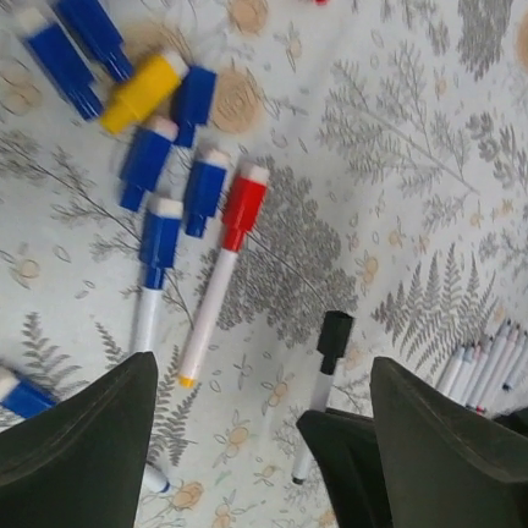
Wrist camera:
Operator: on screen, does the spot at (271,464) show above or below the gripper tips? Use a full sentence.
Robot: The spot at (271,464) appears below the gripper tips in the photo.
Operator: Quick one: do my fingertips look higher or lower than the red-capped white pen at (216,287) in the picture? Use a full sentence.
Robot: In the picture, the fingertips appear lower than the red-capped white pen at (216,287).
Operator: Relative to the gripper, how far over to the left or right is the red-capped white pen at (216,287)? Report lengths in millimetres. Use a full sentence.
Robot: To be in line with the red-capped white pen at (216,287), the fingertips should slide 26mm left.
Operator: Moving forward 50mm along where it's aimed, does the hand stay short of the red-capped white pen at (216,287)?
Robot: Yep.
